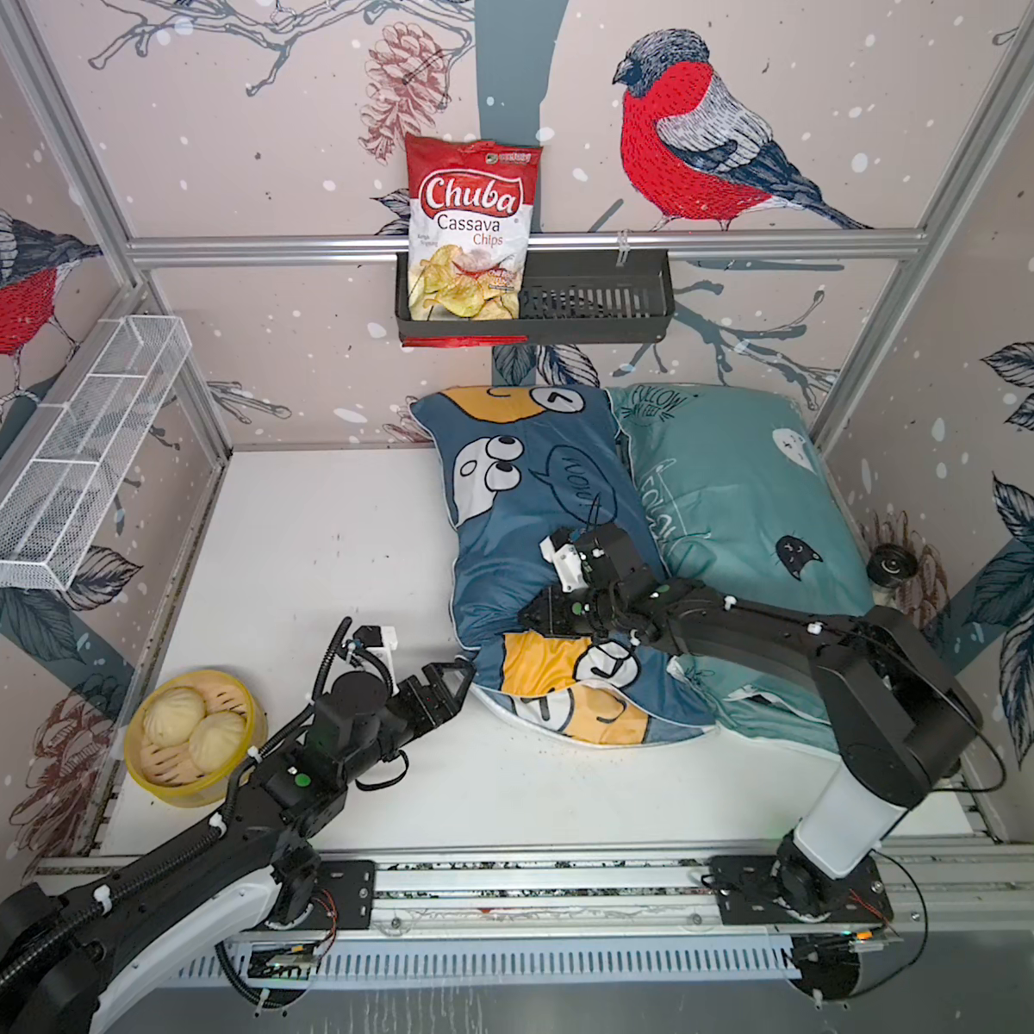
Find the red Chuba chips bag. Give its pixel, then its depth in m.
(473, 202), 0.844 m
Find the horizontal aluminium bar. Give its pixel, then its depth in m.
(135, 240), 0.943 m
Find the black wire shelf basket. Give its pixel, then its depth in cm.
(569, 297), 108.4 cm
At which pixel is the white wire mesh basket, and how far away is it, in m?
(84, 439), 0.813 m
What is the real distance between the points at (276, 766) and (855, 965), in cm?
67.9
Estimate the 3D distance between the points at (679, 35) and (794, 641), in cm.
74.5
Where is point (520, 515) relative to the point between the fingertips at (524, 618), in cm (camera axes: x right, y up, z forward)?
-0.3, 14.6, 4.2
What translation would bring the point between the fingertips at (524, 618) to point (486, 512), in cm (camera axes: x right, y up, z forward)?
-5.4, 15.1, 5.8
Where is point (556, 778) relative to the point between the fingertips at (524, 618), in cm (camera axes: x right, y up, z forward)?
3.9, -20.3, -6.0
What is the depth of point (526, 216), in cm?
86.6
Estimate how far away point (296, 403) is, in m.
1.207
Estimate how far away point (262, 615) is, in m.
1.010
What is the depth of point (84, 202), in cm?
87.2
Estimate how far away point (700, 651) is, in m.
0.639
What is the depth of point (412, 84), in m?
0.820
